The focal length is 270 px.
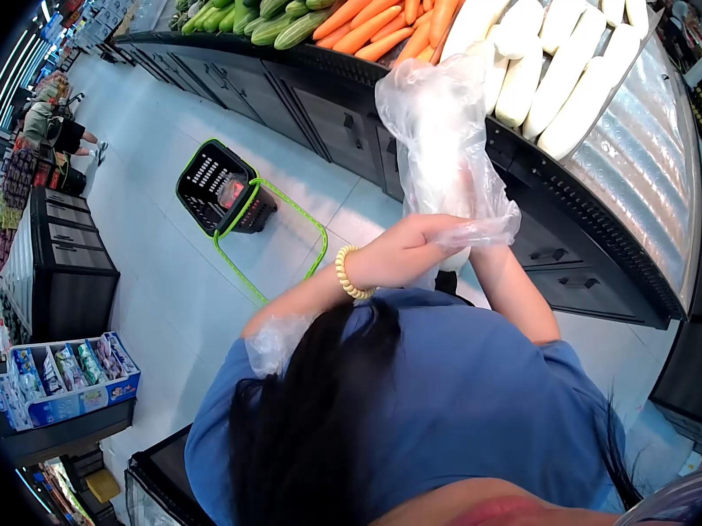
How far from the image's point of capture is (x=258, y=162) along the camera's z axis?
156.9 centimetres

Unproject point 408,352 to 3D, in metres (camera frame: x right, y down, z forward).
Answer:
(0.048, 0.076, 0.216)

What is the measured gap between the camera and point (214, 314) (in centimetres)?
166.2

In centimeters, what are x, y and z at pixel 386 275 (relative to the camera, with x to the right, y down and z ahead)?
(3.1, 1.1, 23.6)

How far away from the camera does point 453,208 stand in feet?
0.846

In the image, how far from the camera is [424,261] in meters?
0.229

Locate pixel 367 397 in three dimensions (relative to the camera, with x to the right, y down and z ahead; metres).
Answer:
(0.011, 0.096, 0.175)

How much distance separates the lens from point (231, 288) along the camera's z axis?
5.193 ft

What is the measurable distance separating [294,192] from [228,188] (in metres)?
0.401

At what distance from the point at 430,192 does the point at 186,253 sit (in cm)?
183.6

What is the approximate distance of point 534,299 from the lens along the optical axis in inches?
12.07

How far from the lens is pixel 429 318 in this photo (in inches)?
10.43

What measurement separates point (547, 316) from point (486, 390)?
214 millimetres

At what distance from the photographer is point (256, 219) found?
4.495 ft

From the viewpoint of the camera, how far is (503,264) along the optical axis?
0.318m
